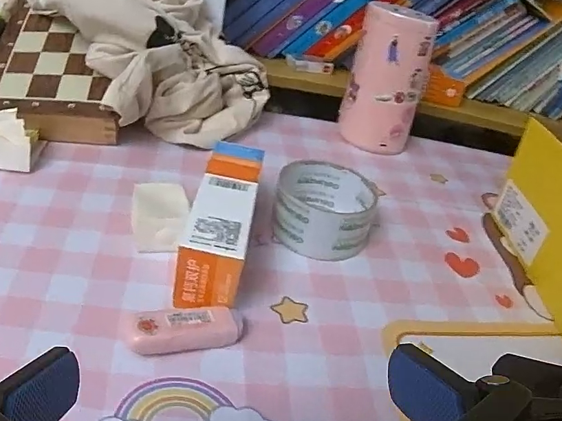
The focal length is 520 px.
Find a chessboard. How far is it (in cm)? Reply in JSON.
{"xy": [55, 69], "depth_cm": 47.3}
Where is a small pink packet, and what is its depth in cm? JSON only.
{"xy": [184, 330], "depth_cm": 29.8}
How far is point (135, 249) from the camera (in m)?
0.377
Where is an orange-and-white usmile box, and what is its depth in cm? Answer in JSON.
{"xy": [218, 224], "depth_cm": 32.6}
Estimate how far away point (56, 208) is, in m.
0.402
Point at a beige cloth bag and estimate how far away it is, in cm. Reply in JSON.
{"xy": [159, 49], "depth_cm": 47.1}
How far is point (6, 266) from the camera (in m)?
0.340
